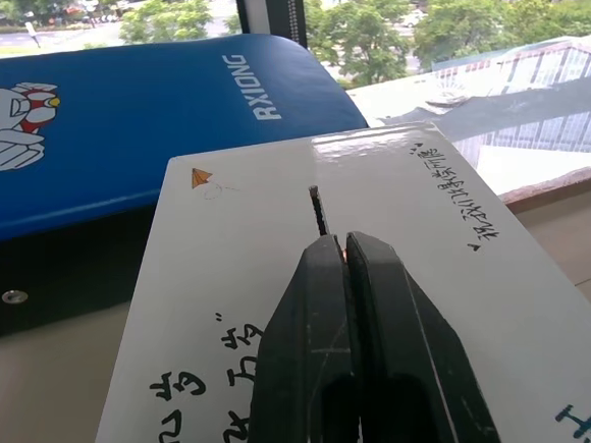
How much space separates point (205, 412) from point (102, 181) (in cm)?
15.4

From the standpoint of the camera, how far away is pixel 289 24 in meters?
0.492

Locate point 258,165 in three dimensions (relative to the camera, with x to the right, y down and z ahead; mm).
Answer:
(-14, -22, 161)

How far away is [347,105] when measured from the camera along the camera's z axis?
0.276 m

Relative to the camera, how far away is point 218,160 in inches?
6.57

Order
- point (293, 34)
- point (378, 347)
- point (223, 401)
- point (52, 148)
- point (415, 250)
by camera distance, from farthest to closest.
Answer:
1. point (293, 34)
2. point (52, 148)
3. point (415, 250)
4. point (223, 401)
5. point (378, 347)

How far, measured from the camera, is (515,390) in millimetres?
90

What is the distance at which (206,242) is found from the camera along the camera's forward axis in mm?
130

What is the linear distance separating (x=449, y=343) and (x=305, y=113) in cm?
22.4

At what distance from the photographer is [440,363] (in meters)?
0.059

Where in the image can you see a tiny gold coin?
(342,252)

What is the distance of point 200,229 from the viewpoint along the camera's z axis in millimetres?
135

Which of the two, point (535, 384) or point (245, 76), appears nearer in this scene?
point (535, 384)

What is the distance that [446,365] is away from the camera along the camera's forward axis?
0.059 m

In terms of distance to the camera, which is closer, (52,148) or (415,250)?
(415,250)

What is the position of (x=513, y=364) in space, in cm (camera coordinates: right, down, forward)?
(5.3, 3.4, 9.5)

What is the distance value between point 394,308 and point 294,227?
69 millimetres

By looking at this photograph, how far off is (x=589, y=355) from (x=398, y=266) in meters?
0.060
